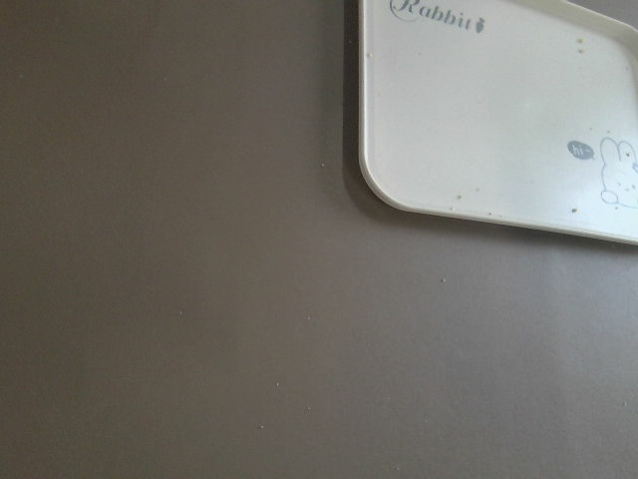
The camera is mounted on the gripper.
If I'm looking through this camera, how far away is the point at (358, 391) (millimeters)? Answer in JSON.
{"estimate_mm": 262}
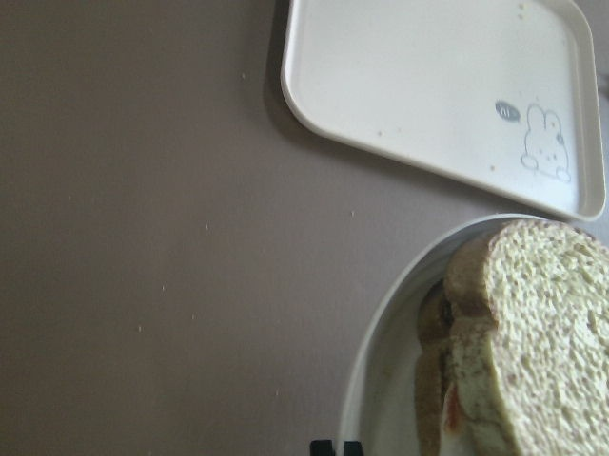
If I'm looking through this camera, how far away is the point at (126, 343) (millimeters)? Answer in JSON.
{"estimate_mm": 240}
